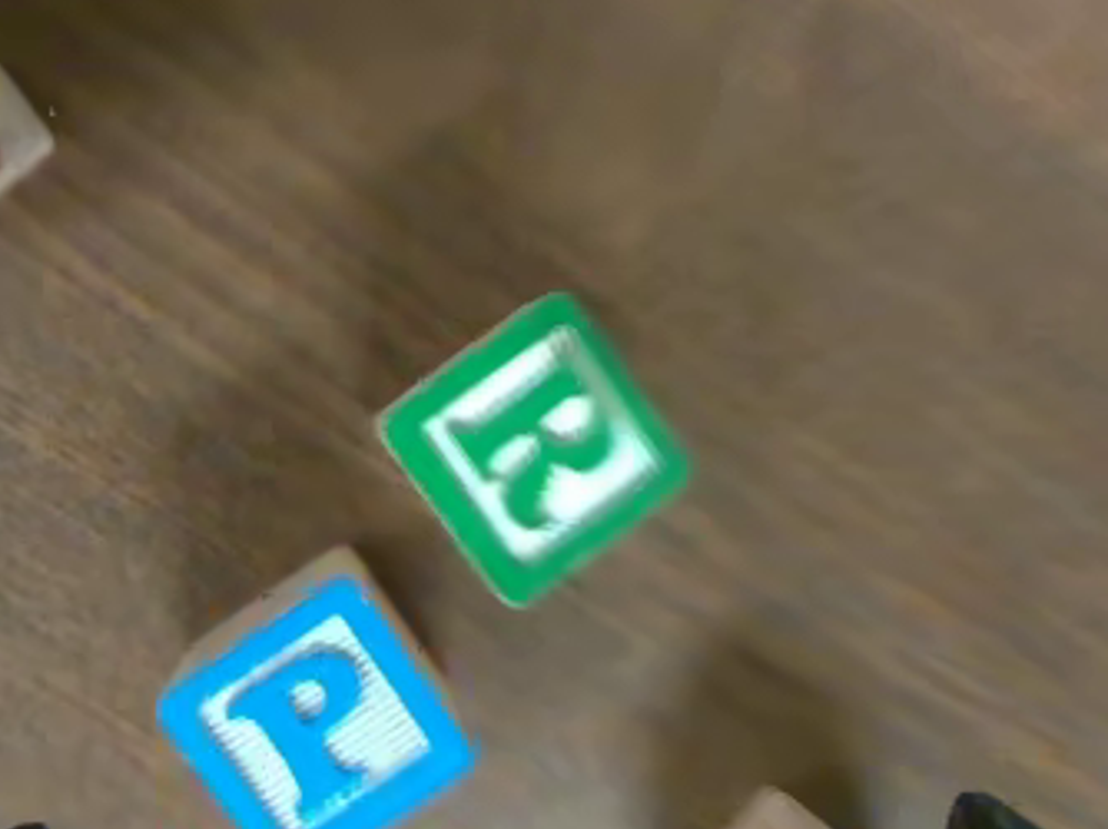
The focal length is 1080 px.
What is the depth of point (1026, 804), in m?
0.192
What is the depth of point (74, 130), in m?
0.165
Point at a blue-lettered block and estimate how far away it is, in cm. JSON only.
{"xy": [323, 744], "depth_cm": 14.2}
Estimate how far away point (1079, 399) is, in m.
0.188
